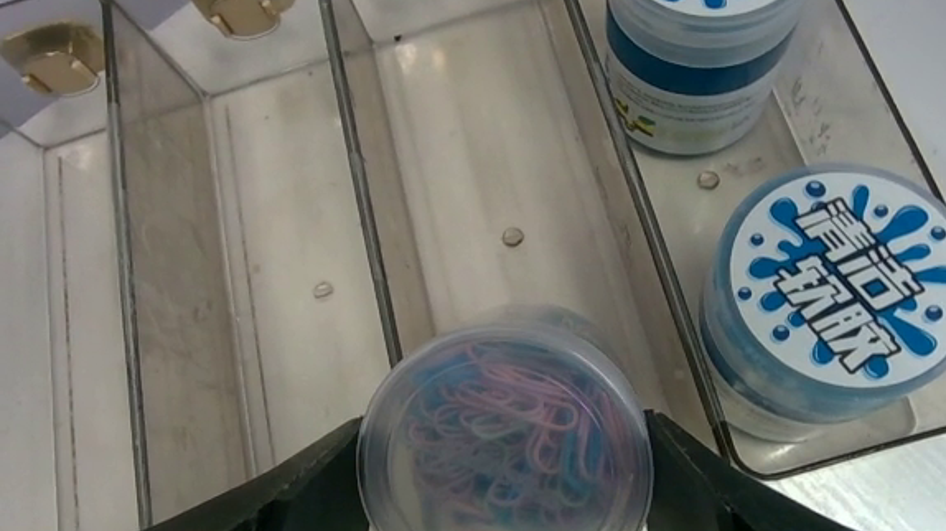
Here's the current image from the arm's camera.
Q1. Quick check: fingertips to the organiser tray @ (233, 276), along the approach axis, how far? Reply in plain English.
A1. 108 millimeters or so.

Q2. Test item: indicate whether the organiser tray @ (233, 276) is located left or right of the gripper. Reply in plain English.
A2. For the organiser tray @ (233, 276), it's left.

